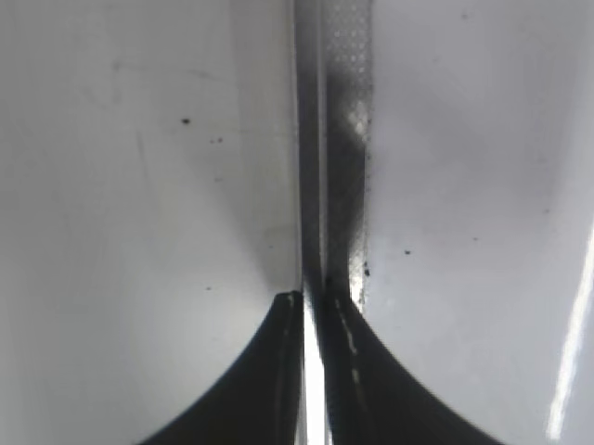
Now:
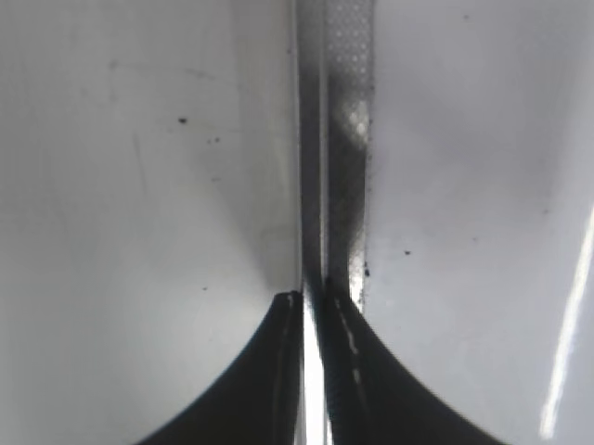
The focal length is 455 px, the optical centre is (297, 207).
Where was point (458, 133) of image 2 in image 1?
[459, 132]
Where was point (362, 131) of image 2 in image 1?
[361, 130]
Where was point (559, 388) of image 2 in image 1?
[563, 390]
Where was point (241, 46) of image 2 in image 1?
[242, 48]
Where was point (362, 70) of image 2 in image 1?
[360, 70]
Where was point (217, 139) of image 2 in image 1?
[219, 140]
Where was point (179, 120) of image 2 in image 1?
[182, 120]
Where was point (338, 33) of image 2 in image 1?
[336, 33]
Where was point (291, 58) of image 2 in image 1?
[291, 60]
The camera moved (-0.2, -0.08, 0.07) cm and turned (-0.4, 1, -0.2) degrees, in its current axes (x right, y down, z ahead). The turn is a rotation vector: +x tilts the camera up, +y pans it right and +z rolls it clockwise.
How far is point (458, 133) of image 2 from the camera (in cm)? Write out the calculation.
Match in image 1: (459, 132)
Lens distortion: small
Without the rotation = (459, 132) rotated by (0.4, -1, 0.2) degrees = (451, 130)
Parallax in x = 451 - 458 = -7 px, too small to triangulate
Depth by eye ≈ 11.6 cm
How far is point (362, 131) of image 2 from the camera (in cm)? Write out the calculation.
Match in image 1: (361, 130)
Lens distortion: small
Without the rotation = (361, 130) rotated by (0.4, -1, 0.2) degrees = (353, 127)
Parallax in x = 353 - 362 = -9 px, too small to triangulate
Depth by eye ≈ 11.4 cm
